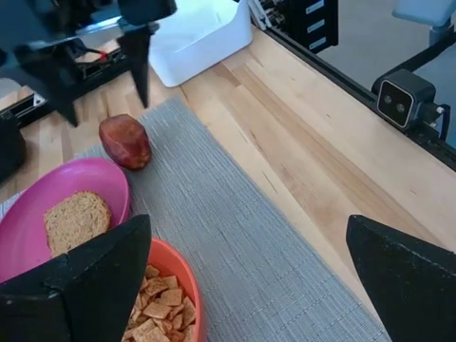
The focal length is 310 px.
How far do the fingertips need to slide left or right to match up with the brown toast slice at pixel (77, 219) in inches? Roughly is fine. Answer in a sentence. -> The left/right displacement of the brown toast slice at pixel (77, 219) relative to the tool tip is 7 inches to the left.
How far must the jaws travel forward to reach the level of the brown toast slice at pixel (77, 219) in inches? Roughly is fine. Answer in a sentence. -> The remaining forward travel before the fingers are even with the brown toast slice at pixel (77, 219) is 9 inches.
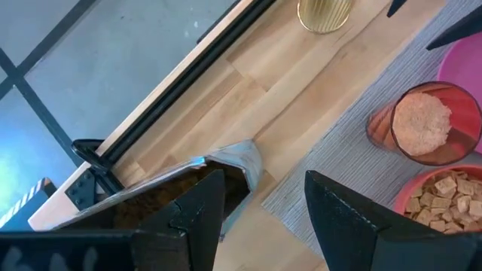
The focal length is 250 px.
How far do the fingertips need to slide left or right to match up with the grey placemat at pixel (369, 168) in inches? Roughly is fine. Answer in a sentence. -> The left/right displacement of the grey placemat at pixel (369, 168) relative to the tool tip is 7 inches to the right.
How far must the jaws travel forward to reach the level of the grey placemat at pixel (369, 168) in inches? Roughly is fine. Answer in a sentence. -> The remaining forward travel before the fingers are even with the grey placemat at pixel (369, 168) is 9 inches.
